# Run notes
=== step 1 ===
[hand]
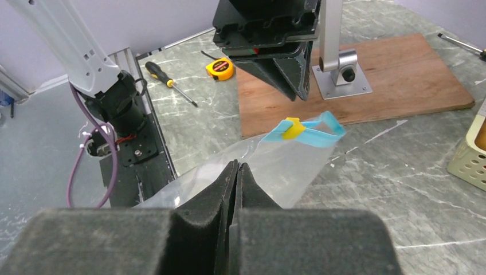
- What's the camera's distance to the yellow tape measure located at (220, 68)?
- Roughly 58.5cm.
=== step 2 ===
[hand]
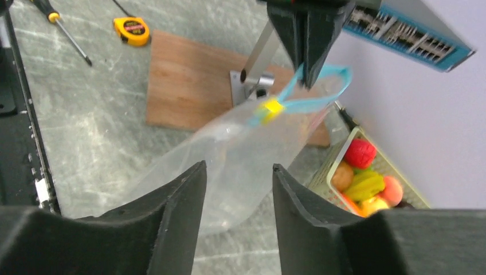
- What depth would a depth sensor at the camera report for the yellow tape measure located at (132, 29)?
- Roughly 48.0cm.
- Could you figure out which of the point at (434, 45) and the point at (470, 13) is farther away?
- The point at (470, 13).
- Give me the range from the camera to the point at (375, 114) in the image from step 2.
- Roughly 68.4cm.
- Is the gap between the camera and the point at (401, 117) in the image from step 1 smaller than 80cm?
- Yep.
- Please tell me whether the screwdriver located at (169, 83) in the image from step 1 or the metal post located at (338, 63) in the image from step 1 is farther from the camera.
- The screwdriver.
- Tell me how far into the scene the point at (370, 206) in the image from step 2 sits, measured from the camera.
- Roughly 53.5cm.
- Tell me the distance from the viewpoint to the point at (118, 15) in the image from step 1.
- Roughly 64.0cm.
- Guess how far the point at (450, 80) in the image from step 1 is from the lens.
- Roughly 49.0cm.
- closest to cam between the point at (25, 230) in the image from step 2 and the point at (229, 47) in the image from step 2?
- The point at (25, 230) in the image from step 2.
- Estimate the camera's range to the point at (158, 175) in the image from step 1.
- Roughly 46.5cm.
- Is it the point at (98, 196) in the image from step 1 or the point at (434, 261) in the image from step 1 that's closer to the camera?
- The point at (434, 261) in the image from step 1.
